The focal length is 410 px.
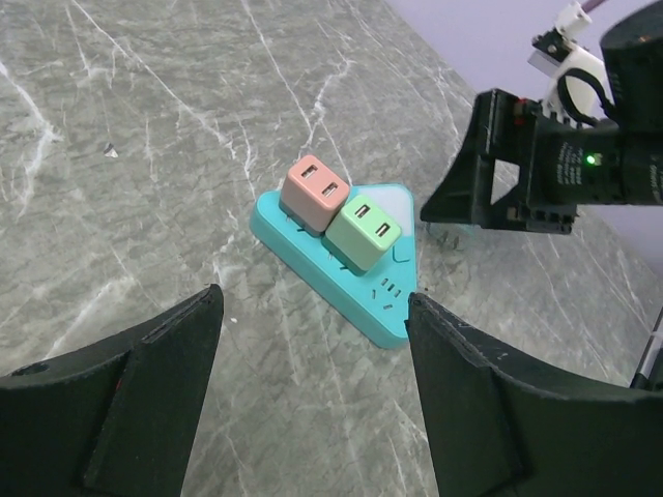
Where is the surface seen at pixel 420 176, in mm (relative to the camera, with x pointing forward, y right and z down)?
(464, 103, -86)

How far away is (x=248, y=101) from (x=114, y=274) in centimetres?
23.2

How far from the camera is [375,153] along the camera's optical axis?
452mm

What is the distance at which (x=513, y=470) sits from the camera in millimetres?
66

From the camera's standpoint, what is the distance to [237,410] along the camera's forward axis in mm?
239

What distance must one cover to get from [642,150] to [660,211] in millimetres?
444

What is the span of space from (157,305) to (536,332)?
345mm

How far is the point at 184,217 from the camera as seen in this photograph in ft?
0.979

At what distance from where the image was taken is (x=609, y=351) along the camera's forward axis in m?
0.433

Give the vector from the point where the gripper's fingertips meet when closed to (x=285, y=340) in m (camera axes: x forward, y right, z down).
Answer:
(0.129, -0.025, 0.043)

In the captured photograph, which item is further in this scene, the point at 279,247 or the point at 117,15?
the point at 117,15

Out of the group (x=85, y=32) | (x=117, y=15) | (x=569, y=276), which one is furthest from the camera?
(x=569, y=276)

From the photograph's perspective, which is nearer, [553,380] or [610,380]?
[553,380]

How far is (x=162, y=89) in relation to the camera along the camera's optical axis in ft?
1.195

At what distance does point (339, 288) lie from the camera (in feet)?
0.953

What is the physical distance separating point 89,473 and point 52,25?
416mm

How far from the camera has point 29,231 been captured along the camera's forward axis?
0.805ft

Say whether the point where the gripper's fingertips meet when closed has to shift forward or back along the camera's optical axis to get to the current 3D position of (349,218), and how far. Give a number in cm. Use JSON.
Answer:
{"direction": "forward", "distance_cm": 11.0}

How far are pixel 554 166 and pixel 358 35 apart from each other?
0.434 m

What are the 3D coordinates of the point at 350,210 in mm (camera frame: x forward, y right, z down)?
(261, 13, -26)

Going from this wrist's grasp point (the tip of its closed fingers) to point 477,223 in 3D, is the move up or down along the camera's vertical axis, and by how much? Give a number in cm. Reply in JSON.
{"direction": "up", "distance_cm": 3.9}

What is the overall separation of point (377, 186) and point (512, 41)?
1.614ft

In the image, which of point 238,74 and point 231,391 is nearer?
point 231,391

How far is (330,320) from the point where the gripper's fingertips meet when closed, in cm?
15.7

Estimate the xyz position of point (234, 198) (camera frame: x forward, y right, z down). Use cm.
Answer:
(33.0, -7.8, -4.3)

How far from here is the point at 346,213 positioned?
0.260 metres

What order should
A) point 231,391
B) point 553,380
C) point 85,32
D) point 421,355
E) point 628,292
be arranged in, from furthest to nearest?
1. point 628,292
2. point 85,32
3. point 231,391
4. point 421,355
5. point 553,380
